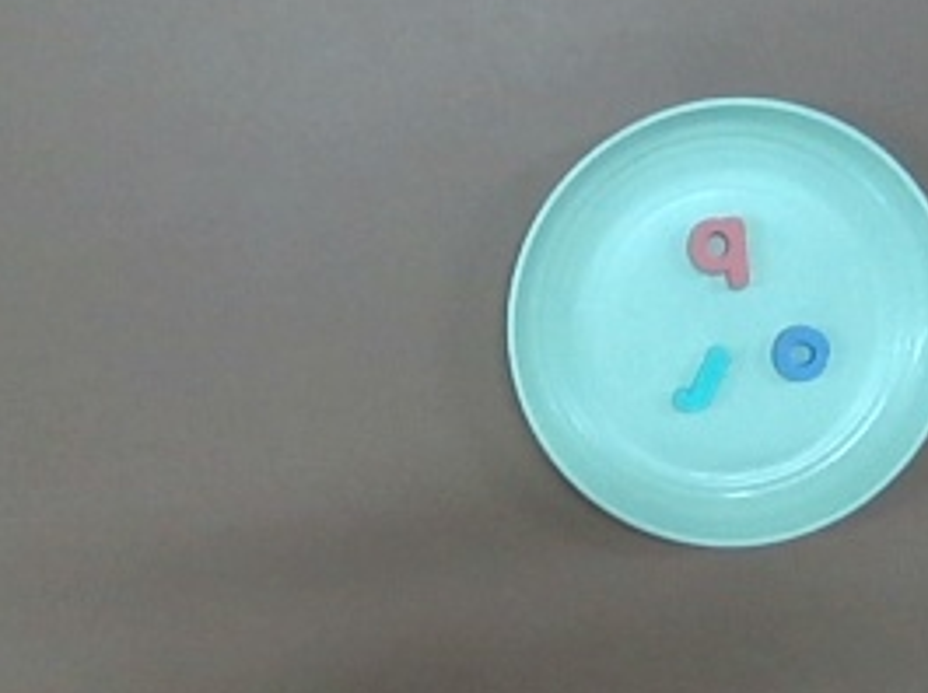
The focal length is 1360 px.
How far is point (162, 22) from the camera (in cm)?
61.1
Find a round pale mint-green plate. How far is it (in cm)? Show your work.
Pixel: (698, 446)
Opposite edges: (733, 99), (733, 544)
Apparent size = 544 - 99 = 445 px
Real size ≈ 19.7 cm
Depth = focal length * real size / apparent size = 1360 * 19.7 / 445 = 60.2 cm
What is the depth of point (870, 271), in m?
0.606
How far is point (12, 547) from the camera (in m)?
0.642
